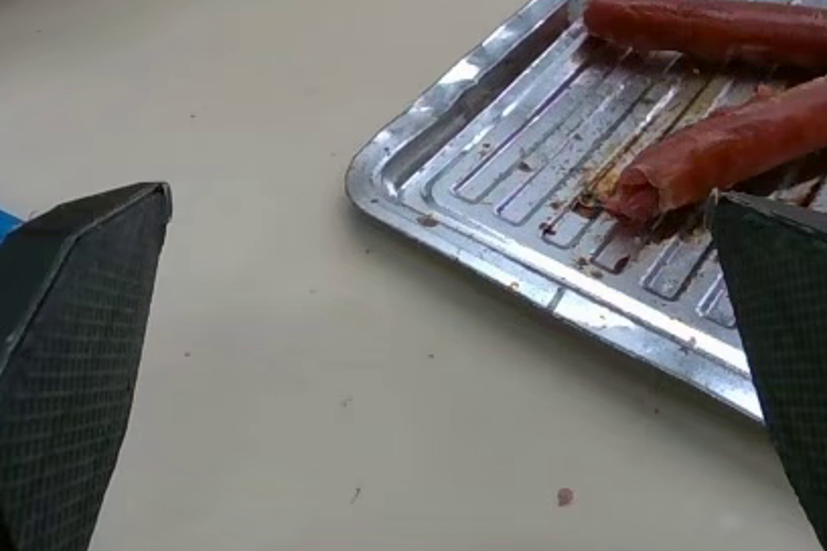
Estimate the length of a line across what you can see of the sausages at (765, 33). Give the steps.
Actual size ≈ 1.8 cm
Endpoints: (763, 65), (769, 2)
Size in the image = sqrt((769 - 763)^2 + (65 - 2)^2) = 63 px
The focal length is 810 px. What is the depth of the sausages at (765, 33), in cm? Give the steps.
Distance = focal length * actual size / size in the image = 810 * 1.8 / 63 = 23.1 cm
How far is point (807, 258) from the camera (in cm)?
8.1
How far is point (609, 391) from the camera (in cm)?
15.6
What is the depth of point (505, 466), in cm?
14.5
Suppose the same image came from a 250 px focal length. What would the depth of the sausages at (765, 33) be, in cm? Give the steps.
Distance = focal length * actual size / size in the image = 250 * 1.8 / 63 = 7.1 cm
